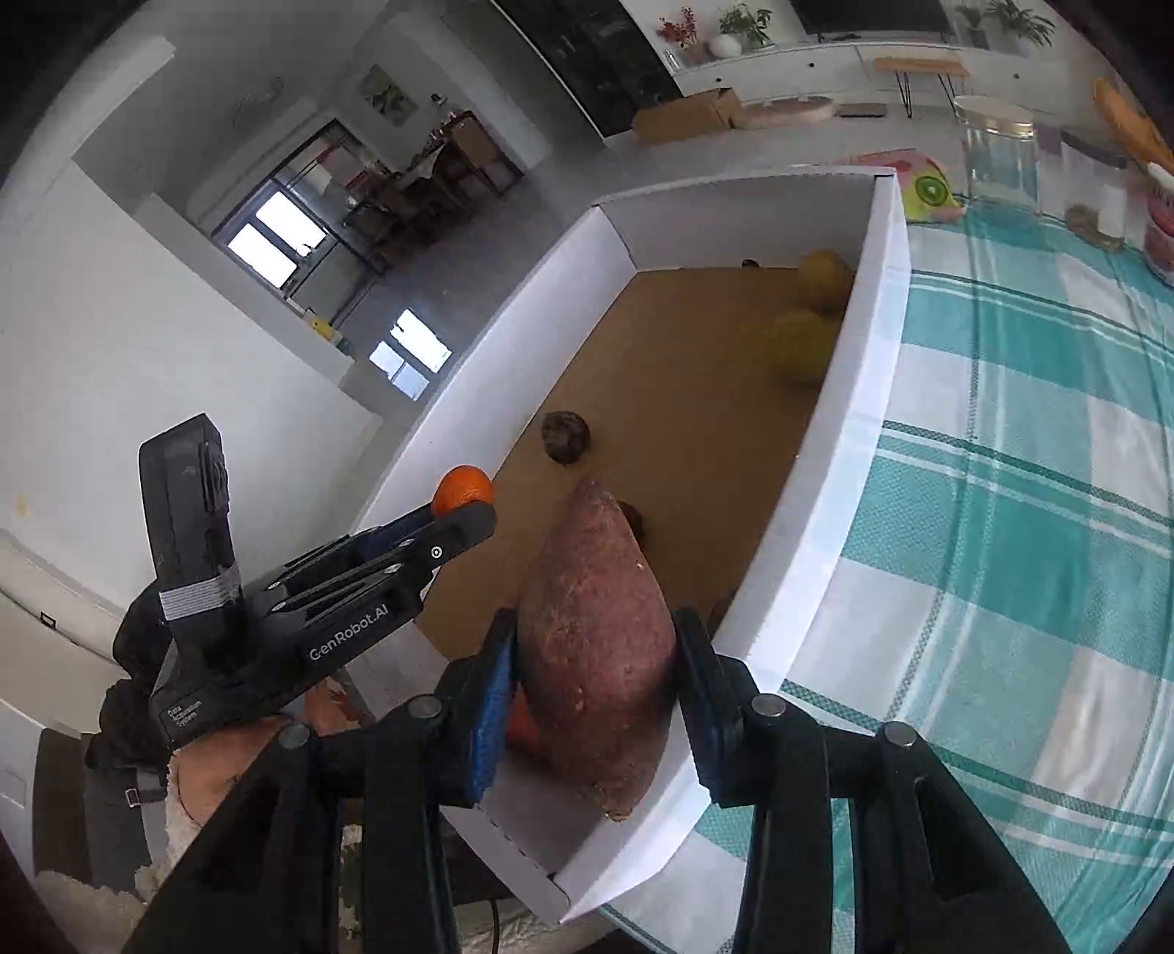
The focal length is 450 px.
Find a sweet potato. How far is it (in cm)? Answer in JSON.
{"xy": [596, 643], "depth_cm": 9.8}
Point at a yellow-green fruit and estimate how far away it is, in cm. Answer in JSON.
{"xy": [825, 273], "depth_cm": 27.1}
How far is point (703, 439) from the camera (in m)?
0.308
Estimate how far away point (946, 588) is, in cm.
18.6
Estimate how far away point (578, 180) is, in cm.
243.6
